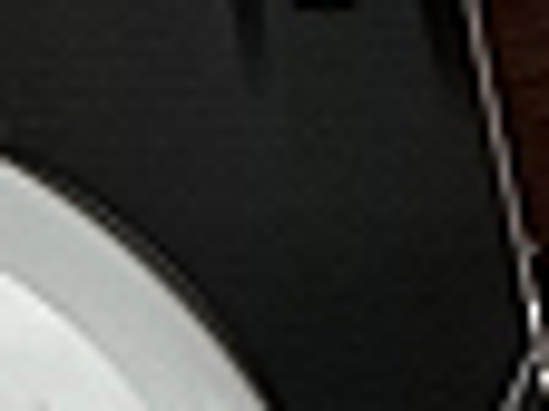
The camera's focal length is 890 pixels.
In the real scene, the surface at (406,239) and the surface at (142,24) are separated by sixteen centimetres, point to point.
In the real scene, the surface at (210,141) and the surface at (259,210) are separated by four centimetres, point to point.
In the real scene, the surface at (406,229) and the surface at (387,161) are separated by three centimetres, point to point.
